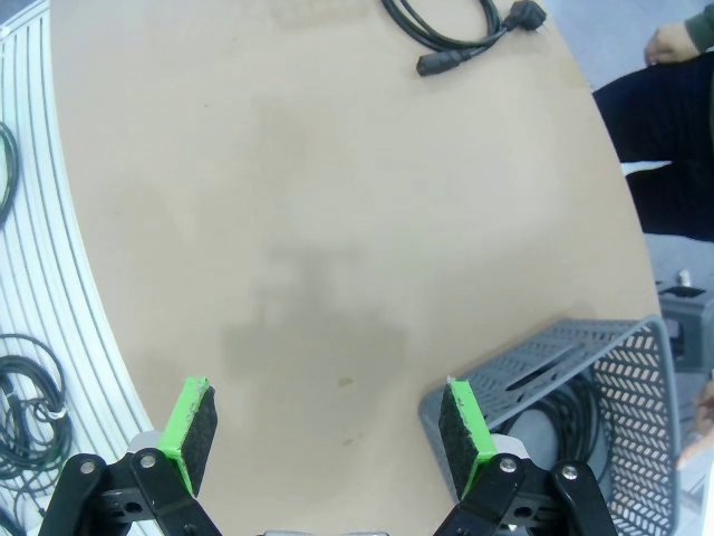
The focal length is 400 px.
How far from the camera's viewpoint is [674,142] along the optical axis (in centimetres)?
55.1

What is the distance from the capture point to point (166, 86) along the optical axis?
0.34m

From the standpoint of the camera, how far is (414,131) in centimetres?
37.6

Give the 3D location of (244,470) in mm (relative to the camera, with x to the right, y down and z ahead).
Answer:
(-108, 184, 348)

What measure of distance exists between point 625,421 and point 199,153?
1.717 feet

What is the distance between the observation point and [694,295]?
1.15 meters

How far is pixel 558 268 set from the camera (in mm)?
400

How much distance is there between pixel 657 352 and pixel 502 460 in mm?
315

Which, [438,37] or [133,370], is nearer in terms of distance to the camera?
[133,370]

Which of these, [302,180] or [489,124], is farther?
[489,124]

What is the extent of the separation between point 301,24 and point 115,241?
28.5 cm

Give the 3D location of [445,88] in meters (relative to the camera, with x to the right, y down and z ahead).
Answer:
(0.091, -0.195, 0.381)

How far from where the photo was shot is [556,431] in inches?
15.57

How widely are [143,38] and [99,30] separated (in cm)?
6.5

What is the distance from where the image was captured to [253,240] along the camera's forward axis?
0.35 meters

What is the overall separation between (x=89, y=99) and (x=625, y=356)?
604 millimetres

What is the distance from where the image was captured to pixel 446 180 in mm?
380

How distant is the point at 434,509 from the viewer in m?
0.38

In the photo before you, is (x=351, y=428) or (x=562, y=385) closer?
(x=351, y=428)

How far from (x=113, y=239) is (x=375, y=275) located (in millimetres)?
250

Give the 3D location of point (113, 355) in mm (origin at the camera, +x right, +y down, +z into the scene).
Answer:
(-319, 101, 457)
